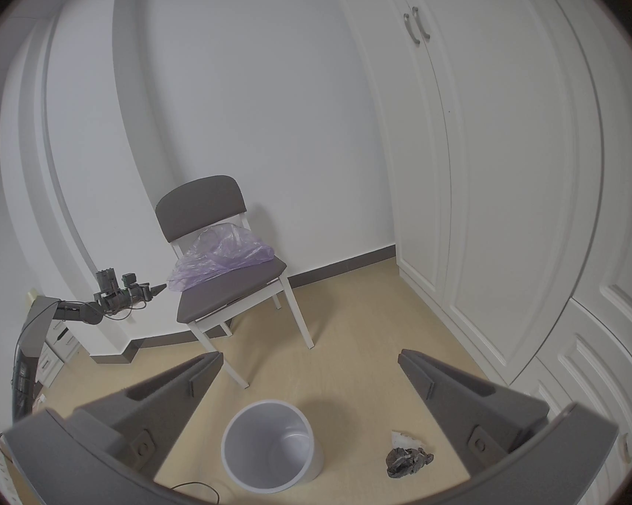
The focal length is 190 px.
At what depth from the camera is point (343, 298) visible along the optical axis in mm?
1038

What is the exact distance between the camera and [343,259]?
48.16 inches

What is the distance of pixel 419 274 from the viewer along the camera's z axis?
82.5cm

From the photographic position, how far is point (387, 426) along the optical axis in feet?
1.432

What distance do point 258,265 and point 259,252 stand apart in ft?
0.159

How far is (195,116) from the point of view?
75.3 cm

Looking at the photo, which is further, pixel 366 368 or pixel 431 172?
pixel 366 368

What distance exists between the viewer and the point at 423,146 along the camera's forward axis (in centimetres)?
53.3

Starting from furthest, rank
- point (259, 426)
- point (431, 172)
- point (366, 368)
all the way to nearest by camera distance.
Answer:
1. point (366, 368)
2. point (431, 172)
3. point (259, 426)

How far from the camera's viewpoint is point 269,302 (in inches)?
46.10

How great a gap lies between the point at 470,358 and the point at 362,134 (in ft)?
3.770

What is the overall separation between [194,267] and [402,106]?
937mm

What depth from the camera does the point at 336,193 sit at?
1.047 m

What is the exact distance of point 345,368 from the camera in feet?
2.193

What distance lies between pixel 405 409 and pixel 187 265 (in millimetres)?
904

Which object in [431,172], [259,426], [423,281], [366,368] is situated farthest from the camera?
[423,281]

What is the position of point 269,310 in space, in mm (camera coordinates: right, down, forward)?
(-280, 348, 1098)

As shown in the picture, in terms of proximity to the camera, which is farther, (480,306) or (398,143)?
(398,143)

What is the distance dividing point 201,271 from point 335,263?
80.3cm

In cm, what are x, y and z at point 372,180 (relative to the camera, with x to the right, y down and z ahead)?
(32.7, -41.3, 104.6)

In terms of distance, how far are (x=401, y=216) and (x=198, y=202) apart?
910 mm

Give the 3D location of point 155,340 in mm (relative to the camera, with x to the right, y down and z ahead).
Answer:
(-1044, 564, 926)

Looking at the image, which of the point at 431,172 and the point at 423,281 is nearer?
the point at 431,172
